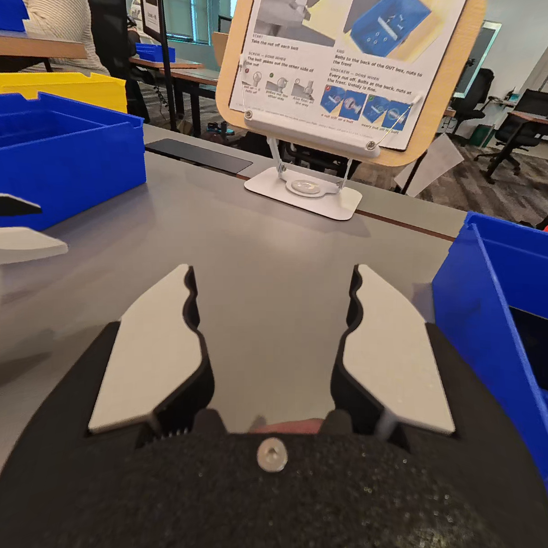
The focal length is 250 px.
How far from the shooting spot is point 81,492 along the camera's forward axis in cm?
4.6

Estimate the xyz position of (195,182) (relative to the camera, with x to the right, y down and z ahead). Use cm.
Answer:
(-15.6, -18.1, 50.3)

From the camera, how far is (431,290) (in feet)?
1.133

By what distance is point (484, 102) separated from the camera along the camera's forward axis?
15.778ft

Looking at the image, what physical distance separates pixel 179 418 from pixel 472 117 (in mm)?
6584

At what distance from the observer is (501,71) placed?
4551 mm

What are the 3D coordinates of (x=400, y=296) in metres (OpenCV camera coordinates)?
(0.051, 0.009, 0.100)

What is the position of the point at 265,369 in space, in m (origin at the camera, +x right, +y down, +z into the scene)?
(-0.008, 0.088, 0.225)

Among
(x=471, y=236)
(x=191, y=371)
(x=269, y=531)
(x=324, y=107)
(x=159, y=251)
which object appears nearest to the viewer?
(x=269, y=531)

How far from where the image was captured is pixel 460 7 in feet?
1.086

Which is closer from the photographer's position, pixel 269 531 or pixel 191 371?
pixel 269 531

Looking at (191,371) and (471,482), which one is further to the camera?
(191,371)

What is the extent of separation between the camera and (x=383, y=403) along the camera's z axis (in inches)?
2.41

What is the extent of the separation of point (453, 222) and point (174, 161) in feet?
2.014

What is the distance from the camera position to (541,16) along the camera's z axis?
13.463 ft

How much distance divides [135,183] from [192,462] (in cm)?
50.0

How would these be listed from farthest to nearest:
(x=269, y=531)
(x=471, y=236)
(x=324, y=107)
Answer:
(x=324, y=107), (x=471, y=236), (x=269, y=531)

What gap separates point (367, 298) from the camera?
98 mm

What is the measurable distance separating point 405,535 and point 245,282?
0.909 feet

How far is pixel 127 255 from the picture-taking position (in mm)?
316

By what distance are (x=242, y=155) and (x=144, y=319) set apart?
2.163 feet

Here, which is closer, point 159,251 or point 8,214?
point 8,214

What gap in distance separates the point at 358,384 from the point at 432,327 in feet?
0.125
